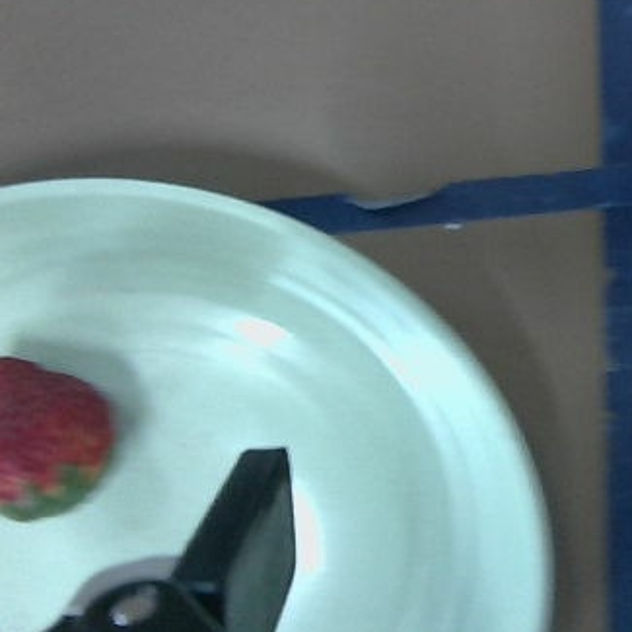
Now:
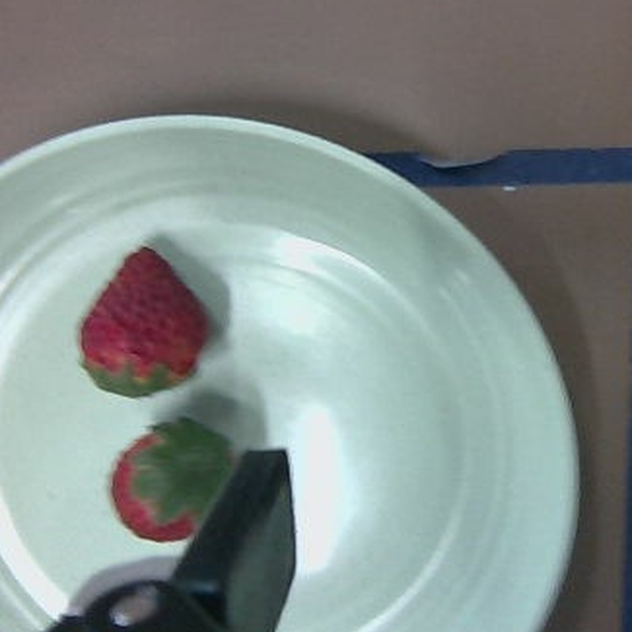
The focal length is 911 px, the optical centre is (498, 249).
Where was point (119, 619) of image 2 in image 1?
on the gripper
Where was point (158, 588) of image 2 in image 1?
on the gripper
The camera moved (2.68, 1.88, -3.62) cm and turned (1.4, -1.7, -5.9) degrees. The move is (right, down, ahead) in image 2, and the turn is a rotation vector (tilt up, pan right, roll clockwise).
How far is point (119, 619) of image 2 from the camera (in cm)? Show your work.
Same point in image 1: it moves with the camera, so can't triangulate
Estimated depth: about 9.6 cm
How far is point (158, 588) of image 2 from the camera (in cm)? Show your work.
Same point in image 1: it moves with the camera, so can't triangulate
Estimated depth: about 10.5 cm
